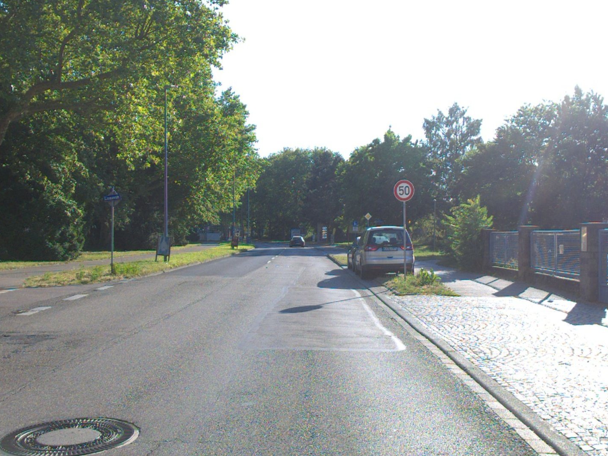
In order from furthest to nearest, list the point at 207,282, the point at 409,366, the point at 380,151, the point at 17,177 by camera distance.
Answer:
the point at 380,151
the point at 17,177
the point at 207,282
the point at 409,366

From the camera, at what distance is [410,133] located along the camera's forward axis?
79018mm

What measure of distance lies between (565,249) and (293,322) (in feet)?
28.9

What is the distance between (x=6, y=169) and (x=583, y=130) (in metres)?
37.2

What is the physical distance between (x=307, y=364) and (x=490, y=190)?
46.1 meters

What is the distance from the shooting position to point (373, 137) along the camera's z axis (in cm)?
7905

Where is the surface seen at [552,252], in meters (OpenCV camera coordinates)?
(6.51, 0.61, 17.86)

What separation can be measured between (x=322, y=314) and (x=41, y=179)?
24838 millimetres

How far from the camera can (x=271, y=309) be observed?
13.6 metres

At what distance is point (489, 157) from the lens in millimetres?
54663

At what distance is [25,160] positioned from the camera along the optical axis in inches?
1480

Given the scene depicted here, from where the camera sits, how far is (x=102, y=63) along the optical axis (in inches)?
1074

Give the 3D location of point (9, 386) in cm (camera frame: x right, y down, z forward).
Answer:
(-282, 146, 673)

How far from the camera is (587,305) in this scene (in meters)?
13.3

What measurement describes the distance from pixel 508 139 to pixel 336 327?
1746 inches

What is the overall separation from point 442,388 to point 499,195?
155 ft

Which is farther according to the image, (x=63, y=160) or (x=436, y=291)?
(x=63, y=160)

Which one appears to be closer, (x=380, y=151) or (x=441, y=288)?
(x=441, y=288)

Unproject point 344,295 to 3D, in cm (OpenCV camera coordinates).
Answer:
(98, 155, 1676)

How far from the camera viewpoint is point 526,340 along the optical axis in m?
9.34

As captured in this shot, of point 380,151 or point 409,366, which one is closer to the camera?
point 409,366

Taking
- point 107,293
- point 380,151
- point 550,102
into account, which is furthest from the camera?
point 380,151

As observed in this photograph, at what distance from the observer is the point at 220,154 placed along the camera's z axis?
202ft
